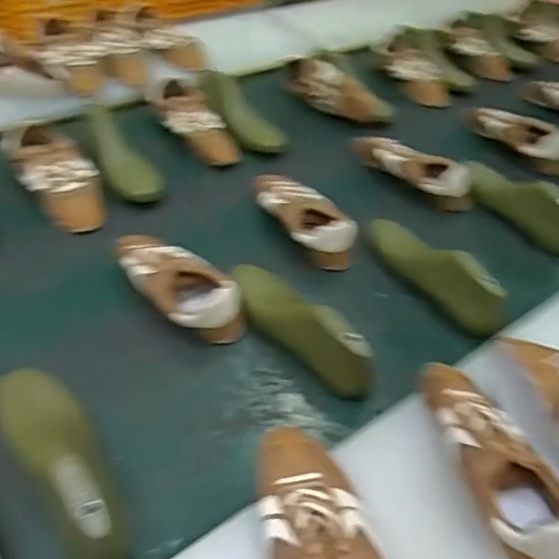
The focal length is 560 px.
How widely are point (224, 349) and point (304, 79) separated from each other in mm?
692

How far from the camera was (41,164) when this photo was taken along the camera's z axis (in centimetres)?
93.3

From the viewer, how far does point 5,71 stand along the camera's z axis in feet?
3.447

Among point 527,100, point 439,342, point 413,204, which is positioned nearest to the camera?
point 439,342

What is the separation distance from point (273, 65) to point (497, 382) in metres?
0.889

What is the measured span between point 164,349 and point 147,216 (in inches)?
11.55

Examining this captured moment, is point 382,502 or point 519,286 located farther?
point 519,286

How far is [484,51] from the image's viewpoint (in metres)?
1.387

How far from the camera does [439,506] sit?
1.914 feet

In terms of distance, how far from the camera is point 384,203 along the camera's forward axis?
3.757ft

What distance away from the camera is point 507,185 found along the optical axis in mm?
959

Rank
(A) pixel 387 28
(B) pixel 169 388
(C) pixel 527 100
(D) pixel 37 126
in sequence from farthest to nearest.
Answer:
(A) pixel 387 28
(C) pixel 527 100
(D) pixel 37 126
(B) pixel 169 388

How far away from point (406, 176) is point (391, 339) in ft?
1.103

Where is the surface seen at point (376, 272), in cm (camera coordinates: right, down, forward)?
(15.1, -1.1, 87.9)

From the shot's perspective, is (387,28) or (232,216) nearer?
(232,216)

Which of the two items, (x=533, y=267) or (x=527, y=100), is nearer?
(x=533, y=267)

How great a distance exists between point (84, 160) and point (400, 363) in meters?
0.623

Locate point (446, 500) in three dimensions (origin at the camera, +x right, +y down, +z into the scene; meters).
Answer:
(0.173, 0.229, 0.582)

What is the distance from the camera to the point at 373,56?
4.533ft

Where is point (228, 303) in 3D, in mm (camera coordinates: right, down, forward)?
(-68, 32, 742)

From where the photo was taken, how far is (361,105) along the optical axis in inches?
46.69

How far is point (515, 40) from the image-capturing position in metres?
1.584

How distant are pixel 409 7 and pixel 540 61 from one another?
15.54 inches
